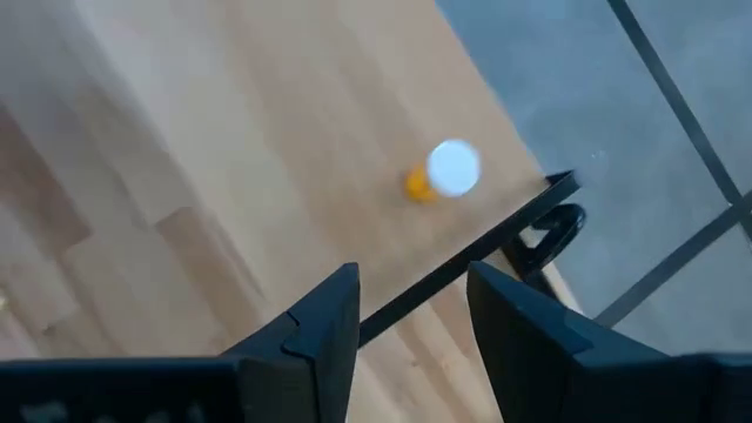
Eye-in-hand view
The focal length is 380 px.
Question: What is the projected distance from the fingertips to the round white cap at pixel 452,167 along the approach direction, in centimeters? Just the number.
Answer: 8.6

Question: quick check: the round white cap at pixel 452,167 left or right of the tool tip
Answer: right

